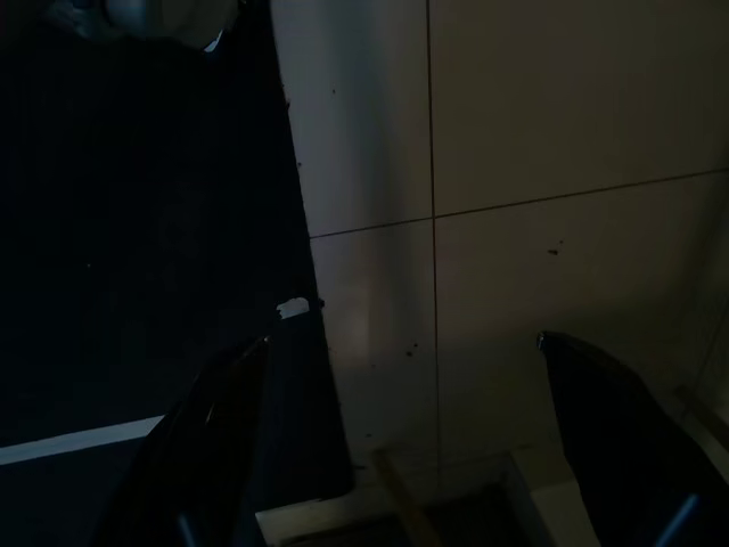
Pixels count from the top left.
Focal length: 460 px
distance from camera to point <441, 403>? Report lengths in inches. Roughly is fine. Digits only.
32
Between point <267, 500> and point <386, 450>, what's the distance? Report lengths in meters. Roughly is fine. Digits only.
0.27
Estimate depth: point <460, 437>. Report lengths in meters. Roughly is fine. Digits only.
0.84
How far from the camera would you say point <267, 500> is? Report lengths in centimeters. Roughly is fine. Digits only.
89
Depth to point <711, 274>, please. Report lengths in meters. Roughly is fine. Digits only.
0.82
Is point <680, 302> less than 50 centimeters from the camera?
No
